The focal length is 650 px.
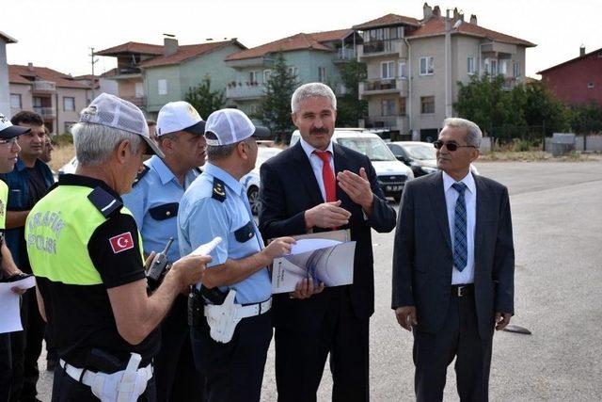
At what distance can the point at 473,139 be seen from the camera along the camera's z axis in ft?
12.9

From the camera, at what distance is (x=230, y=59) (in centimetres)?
6562

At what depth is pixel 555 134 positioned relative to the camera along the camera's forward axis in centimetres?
4381

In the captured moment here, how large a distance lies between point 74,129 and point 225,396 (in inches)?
57.8

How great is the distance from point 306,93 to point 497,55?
59323mm

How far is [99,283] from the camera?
237 cm

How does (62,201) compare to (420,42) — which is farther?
(420,42)

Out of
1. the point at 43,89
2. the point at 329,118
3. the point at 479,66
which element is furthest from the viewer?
the point at 43,89

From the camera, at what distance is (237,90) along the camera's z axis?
65.0 meters

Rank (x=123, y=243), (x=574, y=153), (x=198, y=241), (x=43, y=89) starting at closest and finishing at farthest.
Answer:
1. (x=123, y=243)
2. (x=198, y=241)
3. (x=574, y=153)
4. (x=43, y=89)

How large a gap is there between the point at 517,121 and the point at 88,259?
5131 cm

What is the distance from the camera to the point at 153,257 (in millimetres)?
3113

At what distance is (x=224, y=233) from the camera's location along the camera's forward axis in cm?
307

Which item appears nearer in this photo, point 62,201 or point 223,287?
point 62,201

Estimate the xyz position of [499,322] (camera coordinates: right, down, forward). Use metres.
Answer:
(1.19, 0.73, 3.92)

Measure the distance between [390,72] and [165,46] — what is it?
2458 centimetres

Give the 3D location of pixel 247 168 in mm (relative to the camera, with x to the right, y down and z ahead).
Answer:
(-270, -167, 3320)

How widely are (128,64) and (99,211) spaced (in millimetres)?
74124

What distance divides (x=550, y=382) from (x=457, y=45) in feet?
176

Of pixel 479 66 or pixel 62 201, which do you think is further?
pixel 479 66

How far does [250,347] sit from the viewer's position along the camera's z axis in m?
3.21

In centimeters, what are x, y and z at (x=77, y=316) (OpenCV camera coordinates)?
(-83, 43, 243)

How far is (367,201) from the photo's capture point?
3604mm
